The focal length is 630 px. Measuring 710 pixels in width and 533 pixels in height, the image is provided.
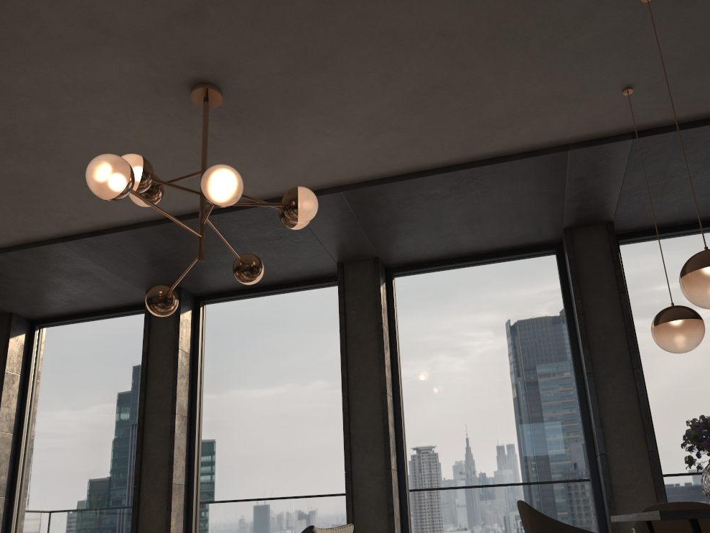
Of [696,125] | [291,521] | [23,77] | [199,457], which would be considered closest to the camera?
[23,77]

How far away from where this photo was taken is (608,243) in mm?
5063

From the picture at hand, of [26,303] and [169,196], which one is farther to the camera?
[26,303]

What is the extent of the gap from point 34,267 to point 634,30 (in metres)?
4.80

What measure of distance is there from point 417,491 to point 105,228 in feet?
10.6

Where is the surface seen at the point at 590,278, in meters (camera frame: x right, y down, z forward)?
(1.85, 0.10, 5.00)

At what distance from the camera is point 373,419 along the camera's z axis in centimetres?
503

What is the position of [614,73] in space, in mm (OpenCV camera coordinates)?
(1414, -1043, 3568)

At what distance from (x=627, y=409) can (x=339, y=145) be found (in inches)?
110

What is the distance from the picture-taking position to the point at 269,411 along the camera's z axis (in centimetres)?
558

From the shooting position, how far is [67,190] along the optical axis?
174 inches

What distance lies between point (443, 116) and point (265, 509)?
139 inches

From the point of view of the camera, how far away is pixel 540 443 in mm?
4878

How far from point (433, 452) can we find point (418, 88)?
2899mm

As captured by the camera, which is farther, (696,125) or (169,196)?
(169,196)

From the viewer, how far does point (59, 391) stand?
6264 millimetres

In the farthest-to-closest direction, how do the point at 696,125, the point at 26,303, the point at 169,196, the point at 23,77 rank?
the point at 26,303, the point at 169,196, the point at 696,125, the point at 23,77

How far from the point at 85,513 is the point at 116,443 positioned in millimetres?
682

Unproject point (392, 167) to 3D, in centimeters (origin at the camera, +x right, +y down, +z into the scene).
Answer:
(25, -66, 433)

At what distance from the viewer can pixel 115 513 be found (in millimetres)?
5608

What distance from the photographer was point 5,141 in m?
3.88

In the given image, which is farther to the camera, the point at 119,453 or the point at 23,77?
the point at 119,453

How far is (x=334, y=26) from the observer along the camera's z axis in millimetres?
3169
